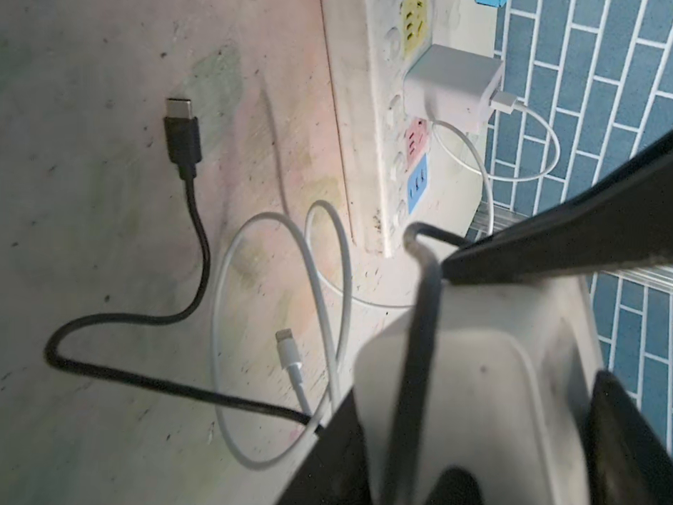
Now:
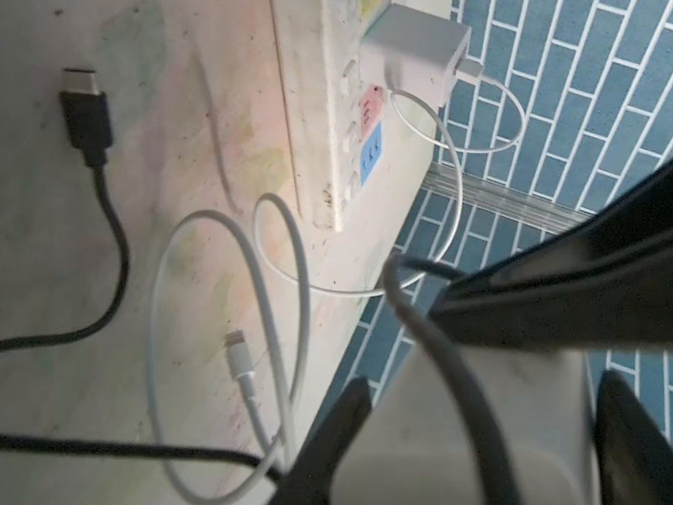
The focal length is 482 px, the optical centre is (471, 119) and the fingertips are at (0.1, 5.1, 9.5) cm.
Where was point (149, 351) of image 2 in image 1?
[213, 350]
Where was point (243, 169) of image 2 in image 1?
[302, 194]
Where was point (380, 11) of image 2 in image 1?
[421, 51]
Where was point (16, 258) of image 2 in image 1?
[125, 253]
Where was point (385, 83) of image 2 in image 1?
[426, 115]
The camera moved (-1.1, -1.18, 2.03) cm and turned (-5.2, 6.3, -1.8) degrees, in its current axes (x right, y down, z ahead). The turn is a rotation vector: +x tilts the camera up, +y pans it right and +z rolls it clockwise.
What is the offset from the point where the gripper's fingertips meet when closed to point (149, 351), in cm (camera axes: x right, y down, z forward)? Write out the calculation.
Same point in image 1: (213, 350)
Lens distortion: small
With the camera's turn undone = (213, 350) rotated by (5.2, -6.3, 1.8) degrees = (145, 303)
Shift in y = 303 - 351 = -48 px
Pixels from centre = 303 - 119 = 184 px
Depth = (focal length · move down - pixels from centre · move ahead) / shift = (482 · (-1.18) - 184 · 2.03) / (-48) = (-568.76 - 373.52) / (-48) = -942.28 / (-48) = 19.6 cm
Right of the camera ≈ -13.2 cm
Down from the camera ≈ 8.8 cm
From the fingertips = (right, down, depth) - fingertips = (-13.2, 8.8, 19.6) - (0.1, 5.1, 9.5) = (-13.3, 3.7, 10.1) cm
Is that point where the fingertips would close? no
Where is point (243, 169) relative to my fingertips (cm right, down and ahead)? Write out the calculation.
Same point in image 1: (302, 194)
Lens distortion: small, but non-square pixels can throw off triangulation
Depth by eye ≈ 24.0 cm
Right of the camera ≈ -11.4 cm
Down from the camera ≈ 2.3 cm
From the fingertips = (right, down, depth) - fingertips = (-11.4, 2.3, 24.0) - (0.1, 5.1, 9.5) = (-11.5, -2.8, 14.5) cm
Is that point where the fingertips would close? no
